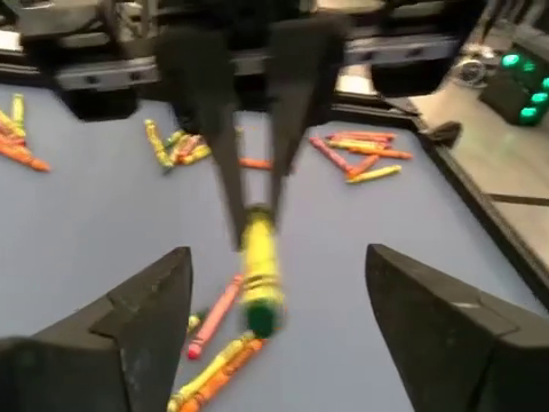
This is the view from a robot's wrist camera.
Question: Which direction should a lid resting on the yellow crayon located at (387, 171) be shifted in the image to cover the orange crayon located at (16, 152) instead, left or right? Answer in JSON.
Answer: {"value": "left"}

Question: If a tracker's offset is estimated x minus true x (rightward positive), and it put the estimate on the yellow crayon located at (387, 171) when the truth was the orange crayon located at (16, 152), is the offset positive or negative? Answer in JSON.
Answer: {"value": "positive"}

